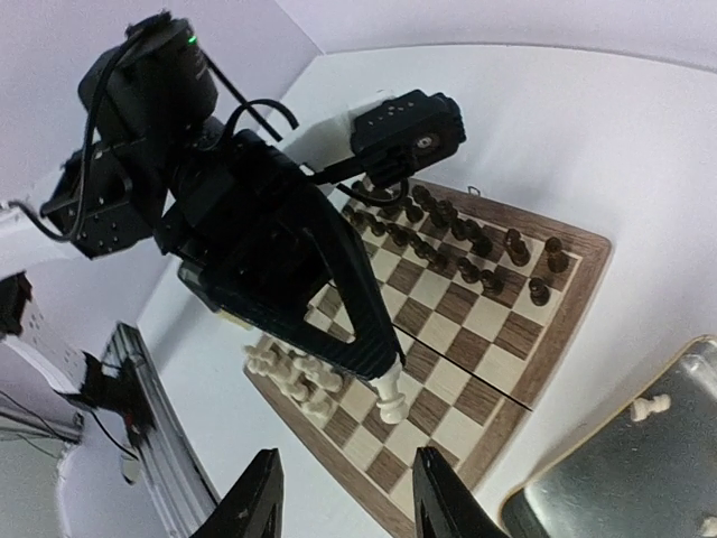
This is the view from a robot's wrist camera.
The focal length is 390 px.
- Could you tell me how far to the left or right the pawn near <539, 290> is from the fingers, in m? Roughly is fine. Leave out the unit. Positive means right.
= +0.14
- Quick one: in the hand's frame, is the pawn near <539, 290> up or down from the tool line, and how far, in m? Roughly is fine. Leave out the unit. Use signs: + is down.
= +0.04
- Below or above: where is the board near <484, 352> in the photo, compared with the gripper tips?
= Above.
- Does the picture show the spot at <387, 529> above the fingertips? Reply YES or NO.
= NO.
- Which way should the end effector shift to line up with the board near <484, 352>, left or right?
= right
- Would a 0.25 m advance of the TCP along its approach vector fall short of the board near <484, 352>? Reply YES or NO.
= NO.
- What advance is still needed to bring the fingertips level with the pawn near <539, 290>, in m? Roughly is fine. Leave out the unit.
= 0.16
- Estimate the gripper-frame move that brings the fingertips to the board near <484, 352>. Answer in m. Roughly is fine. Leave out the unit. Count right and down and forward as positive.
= [+0.11, +0.09, +0.16]
